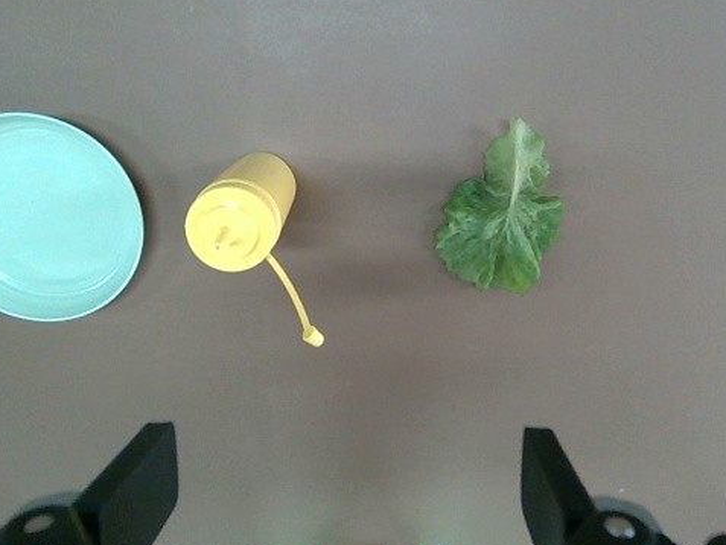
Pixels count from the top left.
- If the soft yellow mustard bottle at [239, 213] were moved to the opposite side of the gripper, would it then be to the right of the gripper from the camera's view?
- Yes
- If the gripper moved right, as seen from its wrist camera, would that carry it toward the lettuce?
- Yes
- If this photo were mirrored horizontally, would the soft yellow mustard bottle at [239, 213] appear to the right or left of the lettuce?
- Right
